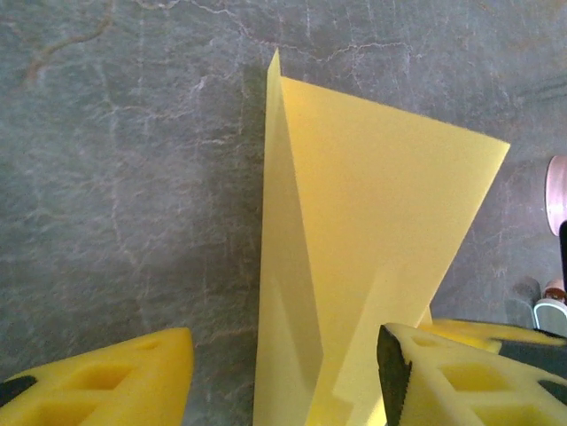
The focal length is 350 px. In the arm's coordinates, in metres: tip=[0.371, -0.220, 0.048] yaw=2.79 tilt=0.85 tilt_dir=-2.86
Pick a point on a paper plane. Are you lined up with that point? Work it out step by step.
Paper plane: pixel (372, 222)
Spot straight below the gripper: (216, 317)
Gap right in the picture ~ 0.078 m
Gap up in the picture ~ 0.031 m
Picture right, in the arm's axes = (cos(yaw), sin(yaw)) = (cos(2.79), sin(2.79)) = (-0.939, 0.344)
Picture up, in the arm's axes = (-sin(yaw), cos(yaw)) = (-0.344, -0.939)
Move = gap right * picture right + gap up * picture up = 0.078 * (-0.939, 0.344) + 0.031 * (-0.344, -0.939) = (-0.084, -0.002) m
Goal = tip + move = (0.371, -0.220) + (-0.084, -0.002) = (0.287, -0.222) m
Length of the move = sqrt((-0.084)**2 + (-0.002)**2) = 0.084 m
Lined up (within 0.02 m)? 0.084 >= 0.02, so no
